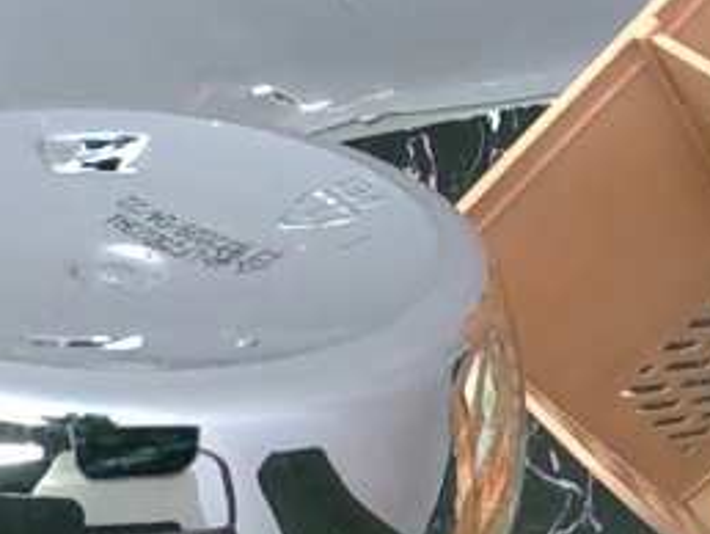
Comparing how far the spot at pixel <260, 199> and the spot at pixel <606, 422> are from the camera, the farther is the spot at pixel <606, 422>.
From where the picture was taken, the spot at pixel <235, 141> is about 0.124 m away.
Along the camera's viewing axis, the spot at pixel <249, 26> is 0.635 m out.
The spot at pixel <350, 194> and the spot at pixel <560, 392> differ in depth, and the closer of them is the spot at pixel <350, 194>.
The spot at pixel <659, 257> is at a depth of 0.343 m.
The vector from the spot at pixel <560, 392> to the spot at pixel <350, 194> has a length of 0.260 m.
